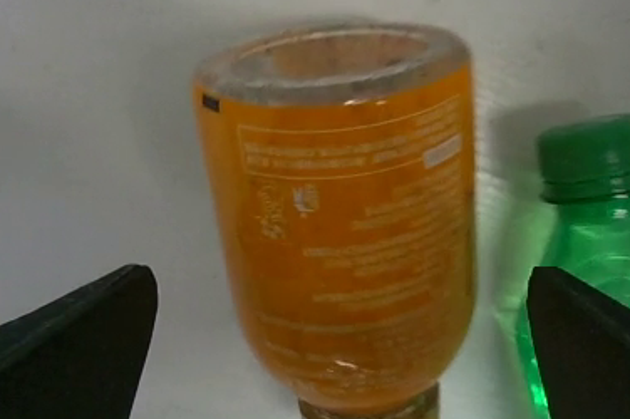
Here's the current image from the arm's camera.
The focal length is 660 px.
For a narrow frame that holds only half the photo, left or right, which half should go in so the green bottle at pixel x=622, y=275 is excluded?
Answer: left
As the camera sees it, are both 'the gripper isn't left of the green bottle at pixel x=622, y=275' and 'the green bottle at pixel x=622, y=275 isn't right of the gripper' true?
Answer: no
